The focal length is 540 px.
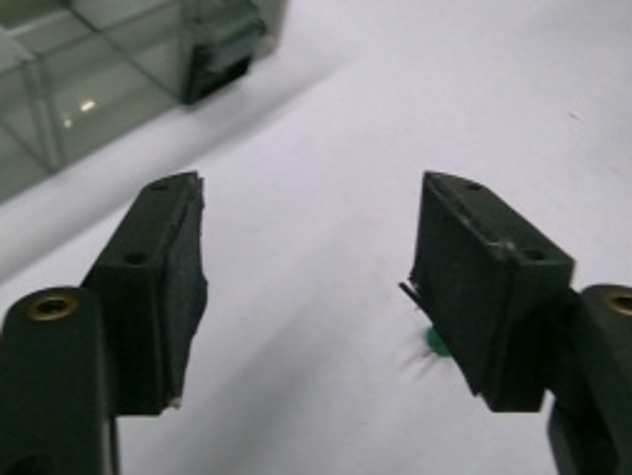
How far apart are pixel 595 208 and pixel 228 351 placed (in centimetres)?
13.9

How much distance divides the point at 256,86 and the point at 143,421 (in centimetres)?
11.9

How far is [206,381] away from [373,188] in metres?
0.08

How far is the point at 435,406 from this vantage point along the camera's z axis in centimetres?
14.1

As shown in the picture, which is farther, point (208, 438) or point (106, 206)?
point (106, 206)

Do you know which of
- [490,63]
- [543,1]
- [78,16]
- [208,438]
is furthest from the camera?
[543,1]

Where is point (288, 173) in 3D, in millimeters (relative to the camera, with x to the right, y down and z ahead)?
(-9, -20, 172)

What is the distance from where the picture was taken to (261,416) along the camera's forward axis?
0.13 metres

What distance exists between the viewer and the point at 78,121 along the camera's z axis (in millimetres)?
142

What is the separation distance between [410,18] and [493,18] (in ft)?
0.14

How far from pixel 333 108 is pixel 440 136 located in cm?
4.0

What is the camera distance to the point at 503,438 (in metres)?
0.14

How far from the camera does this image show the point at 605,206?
0.20 m

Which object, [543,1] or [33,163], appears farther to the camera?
[543,1]

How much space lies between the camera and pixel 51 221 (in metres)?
0.14

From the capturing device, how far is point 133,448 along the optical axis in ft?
0.39

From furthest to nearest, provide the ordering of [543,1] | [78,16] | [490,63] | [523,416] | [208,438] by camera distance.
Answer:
1. [543,1]
2. [490,63]
3. [78,16]
4. [523,416]
5. [208,438]

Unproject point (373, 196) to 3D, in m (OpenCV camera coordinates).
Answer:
(0.018, -0.013, 0.175)

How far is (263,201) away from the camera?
16.4 cm

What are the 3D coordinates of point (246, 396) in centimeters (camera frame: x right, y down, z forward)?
(-1.7, 3.8, 13.1)

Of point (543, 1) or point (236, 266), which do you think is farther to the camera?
point (543, 1)

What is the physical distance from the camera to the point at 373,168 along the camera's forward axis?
0.595ft

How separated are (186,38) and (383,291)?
0.09m
